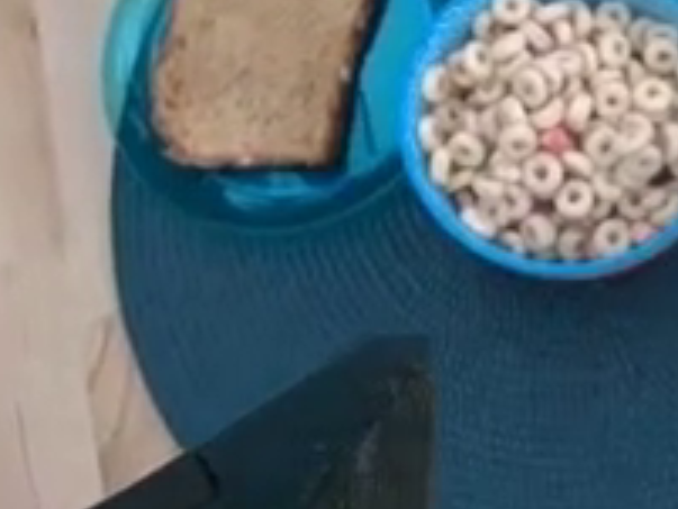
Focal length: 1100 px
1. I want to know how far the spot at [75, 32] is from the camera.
Approx. 50.9cm.
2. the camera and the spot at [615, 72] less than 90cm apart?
Yes.
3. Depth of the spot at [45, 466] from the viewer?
Approx. 47.0cm.
